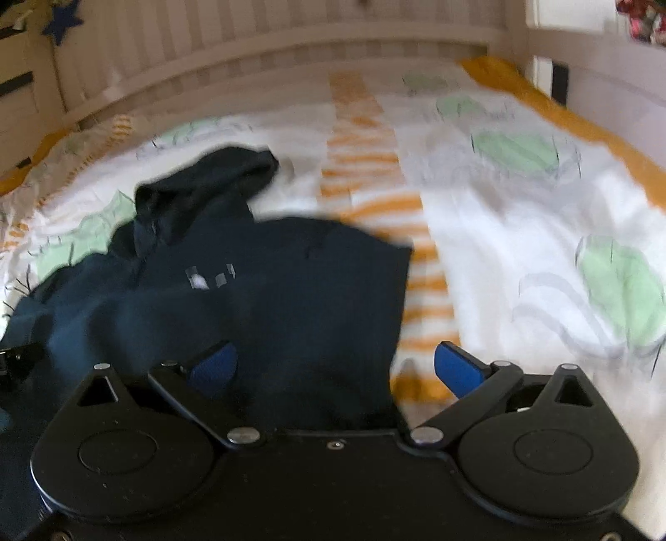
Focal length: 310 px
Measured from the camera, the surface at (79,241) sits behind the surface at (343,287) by 15.7cm.
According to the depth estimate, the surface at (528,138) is 38.7cm from the camera.
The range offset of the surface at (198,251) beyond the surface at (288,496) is 23.2cm.
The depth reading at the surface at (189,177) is 38.3cm.
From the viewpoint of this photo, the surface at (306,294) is 21.8cm away.
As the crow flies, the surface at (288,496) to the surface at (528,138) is 52.5cm.
